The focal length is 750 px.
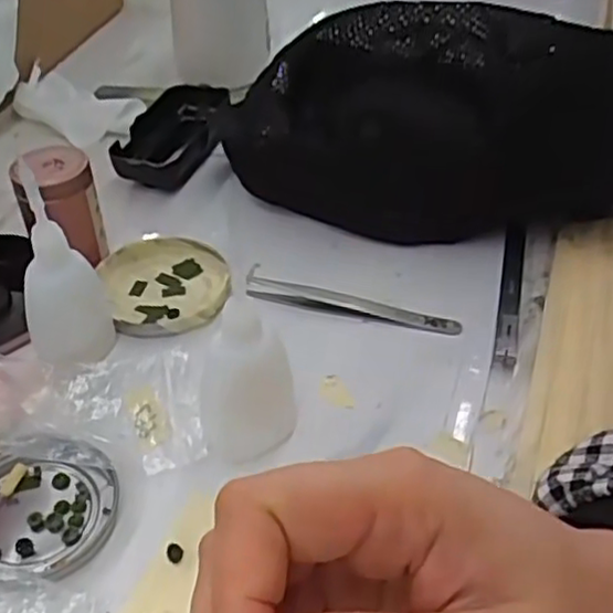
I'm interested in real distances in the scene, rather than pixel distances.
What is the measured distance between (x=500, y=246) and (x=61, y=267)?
252mm

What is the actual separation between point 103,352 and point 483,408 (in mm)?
194

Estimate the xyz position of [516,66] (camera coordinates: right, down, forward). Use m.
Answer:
(0.105, -0.118, 0.426)

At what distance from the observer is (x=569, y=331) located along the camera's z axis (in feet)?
1.308

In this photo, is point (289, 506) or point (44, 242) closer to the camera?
point (289, 506)

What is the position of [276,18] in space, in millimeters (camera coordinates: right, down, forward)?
(-47, -379, 1096)

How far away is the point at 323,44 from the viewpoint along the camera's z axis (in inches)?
19.14

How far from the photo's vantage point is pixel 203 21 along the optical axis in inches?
23.84

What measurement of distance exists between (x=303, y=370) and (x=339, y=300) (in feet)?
0.179

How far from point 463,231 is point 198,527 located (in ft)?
0.829

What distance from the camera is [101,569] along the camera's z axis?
11.61 inches

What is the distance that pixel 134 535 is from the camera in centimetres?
30.9

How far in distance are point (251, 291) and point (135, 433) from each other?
11.6 centimetres

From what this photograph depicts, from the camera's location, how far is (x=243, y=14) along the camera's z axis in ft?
2.003

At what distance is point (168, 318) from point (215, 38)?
292 millimetres

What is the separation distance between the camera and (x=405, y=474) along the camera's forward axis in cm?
17.1

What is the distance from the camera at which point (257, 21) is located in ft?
2.037

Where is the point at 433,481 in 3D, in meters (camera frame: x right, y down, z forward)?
(0.029, 0.041, 0.173)

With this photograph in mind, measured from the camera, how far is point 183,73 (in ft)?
2.116
